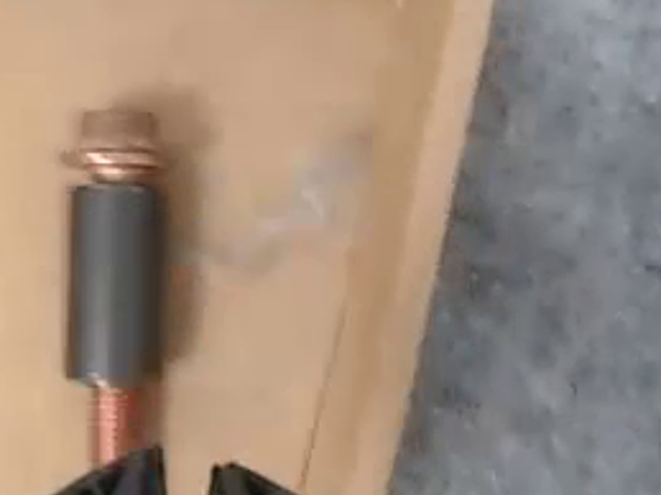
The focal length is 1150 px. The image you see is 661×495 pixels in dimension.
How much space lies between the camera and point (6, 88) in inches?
8.02

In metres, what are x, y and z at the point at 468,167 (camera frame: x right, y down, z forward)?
(0.025, -0.015, 0.211)

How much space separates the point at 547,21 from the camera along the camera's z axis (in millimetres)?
214

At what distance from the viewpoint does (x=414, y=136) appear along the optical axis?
0.182 m

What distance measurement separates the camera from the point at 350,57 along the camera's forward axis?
0.209m

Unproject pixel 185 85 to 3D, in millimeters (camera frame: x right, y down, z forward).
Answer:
(-26, -29, 206)

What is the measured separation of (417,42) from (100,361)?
0.076 metres

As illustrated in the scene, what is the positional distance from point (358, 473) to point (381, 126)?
6.7 centimetres

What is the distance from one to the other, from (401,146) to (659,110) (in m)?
0.055

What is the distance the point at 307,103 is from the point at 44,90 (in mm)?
47

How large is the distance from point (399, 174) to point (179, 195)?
0.137 ft

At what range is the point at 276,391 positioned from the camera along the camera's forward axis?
0.205 m

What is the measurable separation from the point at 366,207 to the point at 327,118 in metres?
0.017

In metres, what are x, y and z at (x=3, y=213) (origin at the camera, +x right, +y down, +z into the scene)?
(-0.058, -0.006, 0.202)

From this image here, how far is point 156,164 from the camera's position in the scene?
0.660ft

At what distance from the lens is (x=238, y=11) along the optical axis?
208mm

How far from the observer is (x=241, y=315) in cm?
20.5

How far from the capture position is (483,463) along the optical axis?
0.208m
